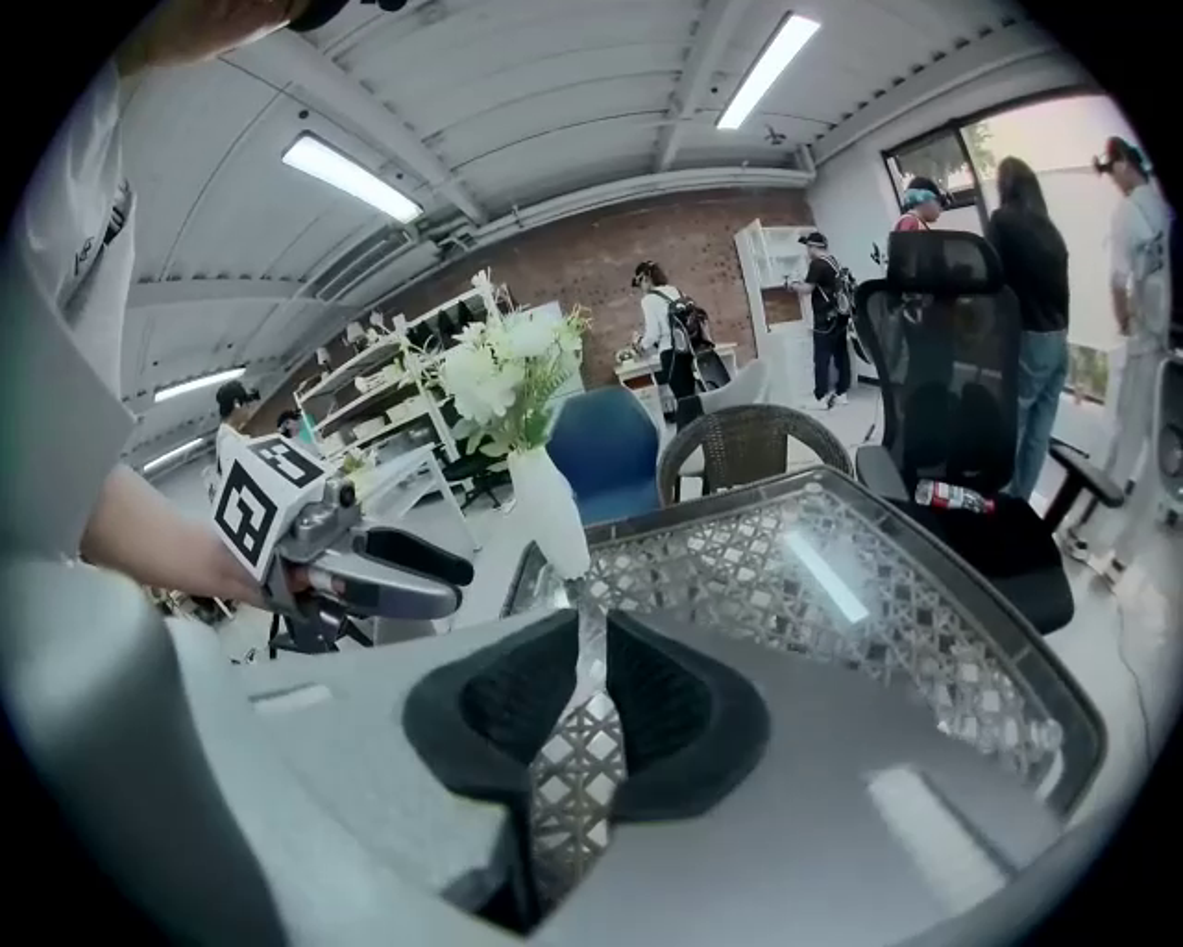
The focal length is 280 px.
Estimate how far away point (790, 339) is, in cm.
231.3
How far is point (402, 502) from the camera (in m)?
1.297
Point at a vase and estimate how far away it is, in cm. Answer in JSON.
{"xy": [544, 494], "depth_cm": 34.6}
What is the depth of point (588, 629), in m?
0.336
